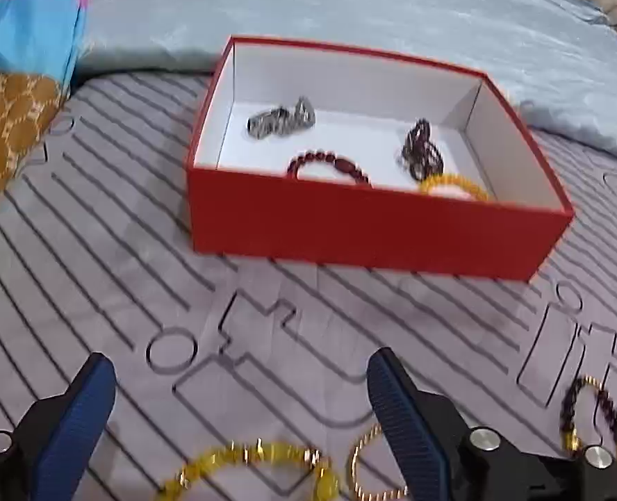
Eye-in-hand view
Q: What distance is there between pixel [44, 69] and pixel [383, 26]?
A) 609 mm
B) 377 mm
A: B) 377 mm
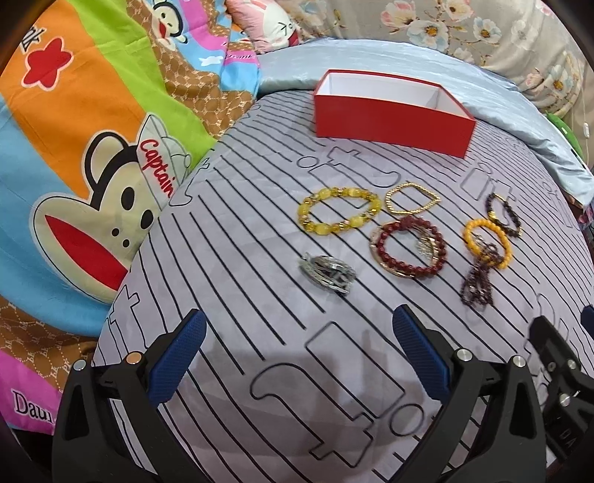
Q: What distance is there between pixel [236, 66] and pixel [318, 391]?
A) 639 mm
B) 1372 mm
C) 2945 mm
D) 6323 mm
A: A) 639 mm
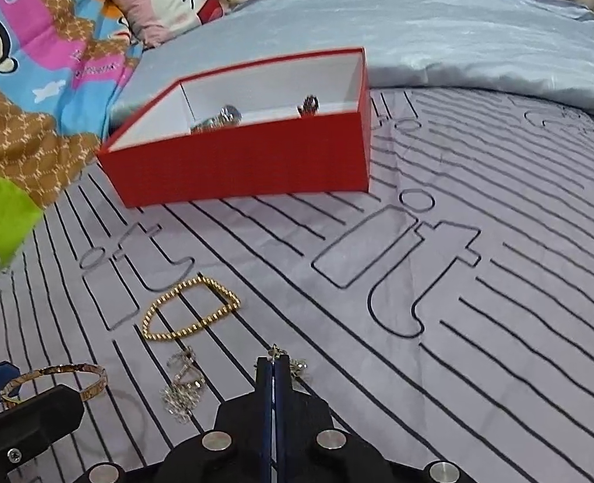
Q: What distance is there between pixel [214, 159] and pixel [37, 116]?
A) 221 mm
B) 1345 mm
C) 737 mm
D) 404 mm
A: D) 404 mm
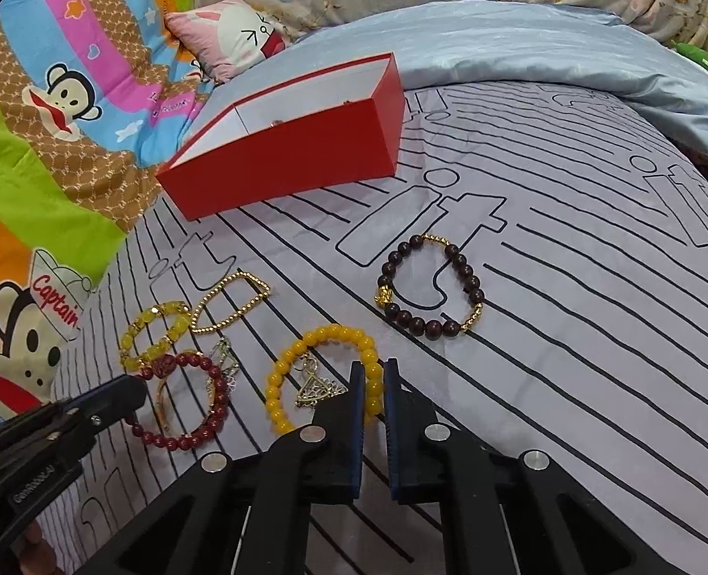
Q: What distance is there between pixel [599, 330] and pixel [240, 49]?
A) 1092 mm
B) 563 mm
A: A) 1092 mm
